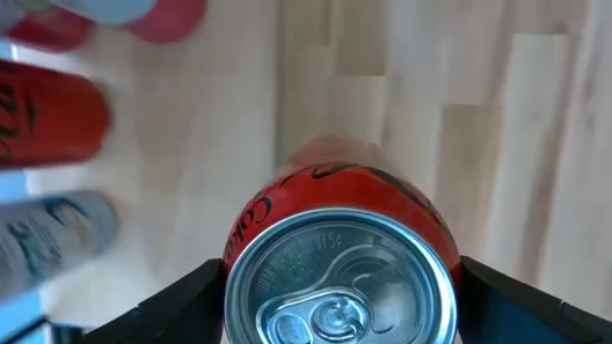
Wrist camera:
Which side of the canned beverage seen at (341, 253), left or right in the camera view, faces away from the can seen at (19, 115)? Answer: right
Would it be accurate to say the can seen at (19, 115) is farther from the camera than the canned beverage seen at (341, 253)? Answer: yes
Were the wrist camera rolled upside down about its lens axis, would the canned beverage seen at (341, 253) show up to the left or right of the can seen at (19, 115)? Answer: left
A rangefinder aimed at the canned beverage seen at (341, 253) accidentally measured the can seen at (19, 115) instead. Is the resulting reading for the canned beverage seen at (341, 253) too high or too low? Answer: too high
